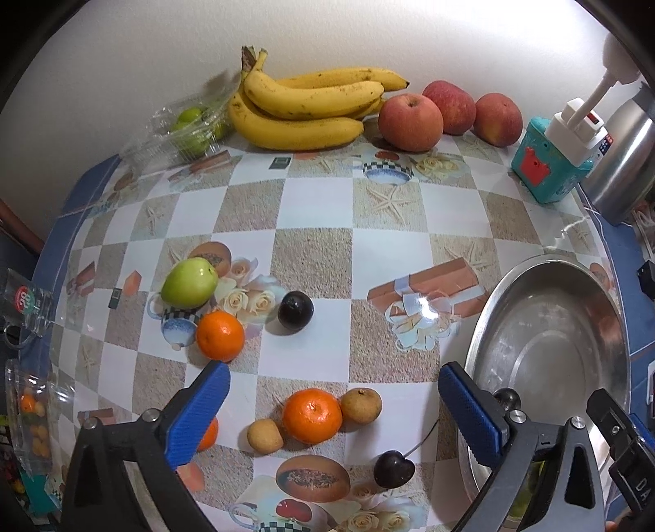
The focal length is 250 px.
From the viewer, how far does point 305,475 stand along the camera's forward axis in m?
0.14

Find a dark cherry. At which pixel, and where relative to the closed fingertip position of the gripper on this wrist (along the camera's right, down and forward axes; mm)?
[392,468], offset (39, 81, -3)

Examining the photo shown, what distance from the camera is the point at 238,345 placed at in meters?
0.17

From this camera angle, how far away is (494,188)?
0.734 feet

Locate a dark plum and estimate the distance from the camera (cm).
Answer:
(295, 309), 16.8 cm

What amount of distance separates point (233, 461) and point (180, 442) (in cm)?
12.5

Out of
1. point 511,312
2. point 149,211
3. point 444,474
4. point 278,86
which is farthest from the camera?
point 149,211

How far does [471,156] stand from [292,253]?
0.25m

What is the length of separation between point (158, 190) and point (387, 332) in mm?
329

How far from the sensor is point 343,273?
7.81 inches

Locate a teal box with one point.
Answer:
(548, 172)

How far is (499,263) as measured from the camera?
191mm

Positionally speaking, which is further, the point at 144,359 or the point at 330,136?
the point at 330,136

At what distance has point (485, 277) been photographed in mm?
188

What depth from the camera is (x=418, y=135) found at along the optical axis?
8.51 inches

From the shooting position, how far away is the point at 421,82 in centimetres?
26.0

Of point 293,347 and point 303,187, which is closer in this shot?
point 293,347

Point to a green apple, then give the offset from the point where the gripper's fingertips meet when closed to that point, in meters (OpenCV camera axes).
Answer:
(189, 282), offset (-0.110, -0.039, 0.042)

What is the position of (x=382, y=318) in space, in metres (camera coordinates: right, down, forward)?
(0.038, 0.023, 0.183)

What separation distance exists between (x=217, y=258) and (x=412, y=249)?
0.17 meters

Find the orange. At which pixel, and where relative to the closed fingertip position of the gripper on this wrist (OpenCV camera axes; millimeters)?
[220,336], offset (-75, -2, 27)

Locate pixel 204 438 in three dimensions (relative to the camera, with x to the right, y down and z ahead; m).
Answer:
(-0.088, 0.104, 0.136)
